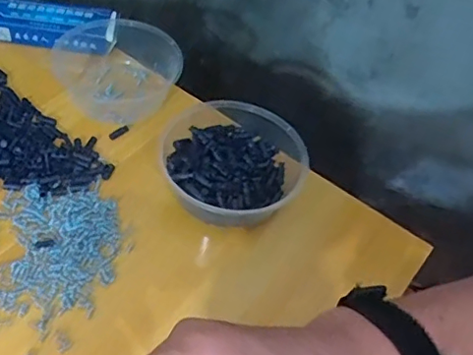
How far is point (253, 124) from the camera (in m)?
0.517
